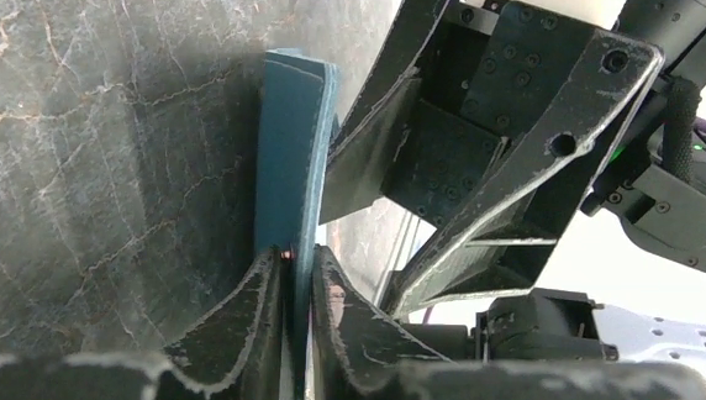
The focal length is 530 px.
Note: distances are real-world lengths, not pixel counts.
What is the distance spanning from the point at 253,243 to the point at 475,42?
5.00 inches

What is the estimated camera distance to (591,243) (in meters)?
0.67

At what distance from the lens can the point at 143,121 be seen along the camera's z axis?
0.467 ft

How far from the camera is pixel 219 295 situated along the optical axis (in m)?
0.18

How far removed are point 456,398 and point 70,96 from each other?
0.376 ft

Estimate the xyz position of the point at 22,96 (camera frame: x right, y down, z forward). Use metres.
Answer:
(-0.068, -0.021, 0.103)

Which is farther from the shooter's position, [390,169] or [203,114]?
[390,169]

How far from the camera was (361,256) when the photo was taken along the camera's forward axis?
1.246 feet

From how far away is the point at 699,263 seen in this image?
0.980 ft

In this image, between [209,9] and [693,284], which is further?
[693,284]

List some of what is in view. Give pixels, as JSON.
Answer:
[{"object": "card holder", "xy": [295, 161]}]

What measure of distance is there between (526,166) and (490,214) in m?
0.02

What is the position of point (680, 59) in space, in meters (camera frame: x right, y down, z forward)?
(0.155, -0.067, 0.267)

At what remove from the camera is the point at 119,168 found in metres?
0.13

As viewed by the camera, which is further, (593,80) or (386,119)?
(386,119)

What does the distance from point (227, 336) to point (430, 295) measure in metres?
0.11

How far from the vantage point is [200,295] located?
168 millimetres

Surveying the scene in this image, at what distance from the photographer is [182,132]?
0.529 ft
